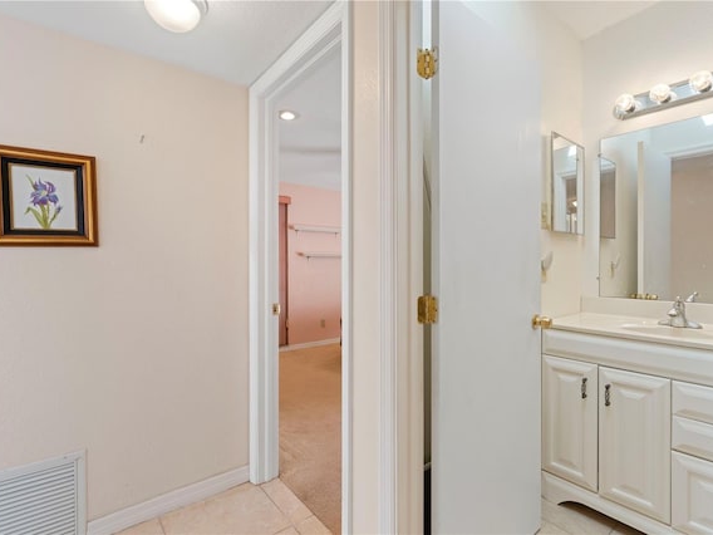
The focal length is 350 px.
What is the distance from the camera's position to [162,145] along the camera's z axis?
5.78 ft

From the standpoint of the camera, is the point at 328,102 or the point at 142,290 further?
the point at 328,102

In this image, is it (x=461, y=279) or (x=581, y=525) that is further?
(x=581, y=525)

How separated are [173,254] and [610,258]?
2502mm

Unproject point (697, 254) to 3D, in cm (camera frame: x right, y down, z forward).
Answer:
(178, -7, 178)

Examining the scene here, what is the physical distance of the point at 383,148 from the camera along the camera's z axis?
3.51 feet

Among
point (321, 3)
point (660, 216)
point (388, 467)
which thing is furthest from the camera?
point (660, 216)

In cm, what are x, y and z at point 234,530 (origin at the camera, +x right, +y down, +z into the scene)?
(-56, 121, 164)

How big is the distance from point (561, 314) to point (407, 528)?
151 cm

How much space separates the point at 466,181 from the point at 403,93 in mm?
349

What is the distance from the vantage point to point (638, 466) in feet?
4.82

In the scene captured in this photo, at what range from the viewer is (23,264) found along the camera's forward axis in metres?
1.46

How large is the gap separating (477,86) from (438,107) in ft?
0.82

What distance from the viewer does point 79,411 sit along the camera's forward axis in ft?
5.18

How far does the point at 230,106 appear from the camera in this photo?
1.95m

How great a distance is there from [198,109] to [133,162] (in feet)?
1.42

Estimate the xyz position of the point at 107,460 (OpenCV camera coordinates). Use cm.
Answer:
(-114, 88, 164)

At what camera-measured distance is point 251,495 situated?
1.89 metres

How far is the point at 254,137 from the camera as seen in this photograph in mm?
1973

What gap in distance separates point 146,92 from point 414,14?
134 centimetres

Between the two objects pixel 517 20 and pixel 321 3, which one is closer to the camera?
pixel 321 3

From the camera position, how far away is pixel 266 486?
196 centimetres

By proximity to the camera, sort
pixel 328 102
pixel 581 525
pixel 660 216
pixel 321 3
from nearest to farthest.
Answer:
pixel 321 3
pixel 581 525
pixel 660 216
pixel 328 102
